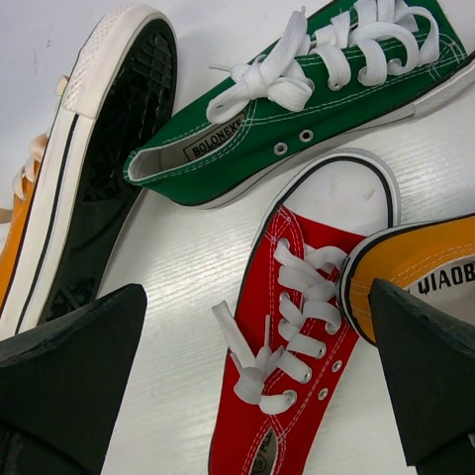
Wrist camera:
If you push the orange shoe located at (73, 200) sideways from its left side, as seen from the camera, does it move toward the gripper or away from the gripper? Return JSON.
=> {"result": "toward the gripper"}
To get the orange shoe located at (73, 200) out of the picture by the shortest sideways route, do I slide it right or left? Return JSON.
=> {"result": "left"}
With the camera looking straight north, which compass direction, east or west, leads from the green sneaker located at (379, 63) toward the red shoe located at (291, 341)? Return JSON.
=> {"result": "west"}
In a horizontally flipped copy of this image, which side of the green sneaker would the red shoe located at (291, 341) be on, left or right? Return JSON.
=> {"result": "right"}
